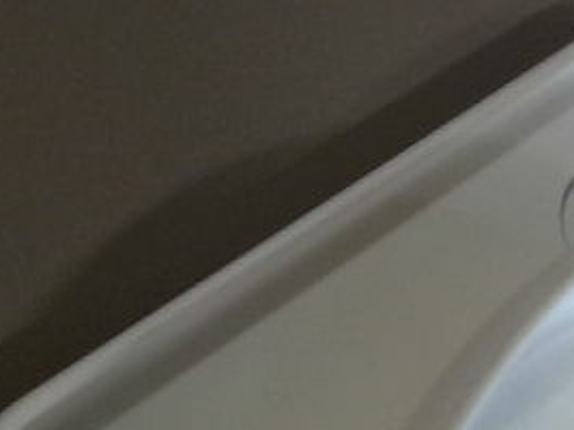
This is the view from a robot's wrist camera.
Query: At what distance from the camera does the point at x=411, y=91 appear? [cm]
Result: 22.1 centimetres
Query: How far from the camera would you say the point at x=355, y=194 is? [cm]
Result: 21.0 centimetres
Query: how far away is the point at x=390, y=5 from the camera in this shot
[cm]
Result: 22.1 centimetres
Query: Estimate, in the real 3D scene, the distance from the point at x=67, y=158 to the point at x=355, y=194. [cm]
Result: 6.3 centimetres
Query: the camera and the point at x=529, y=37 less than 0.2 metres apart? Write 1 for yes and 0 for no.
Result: 0
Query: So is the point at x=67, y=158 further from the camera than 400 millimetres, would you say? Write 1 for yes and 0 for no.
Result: 0
